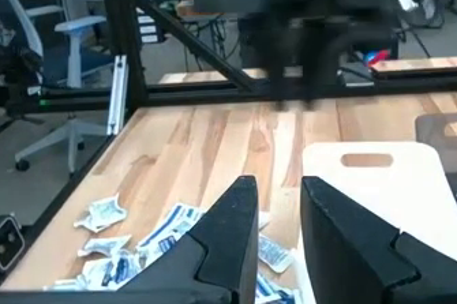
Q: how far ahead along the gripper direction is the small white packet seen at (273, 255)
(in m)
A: around 0.278 m
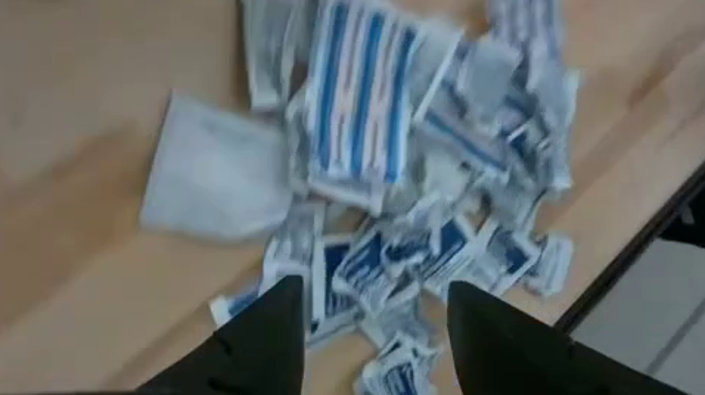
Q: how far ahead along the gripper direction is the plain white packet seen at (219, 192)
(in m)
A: around 0.110 m
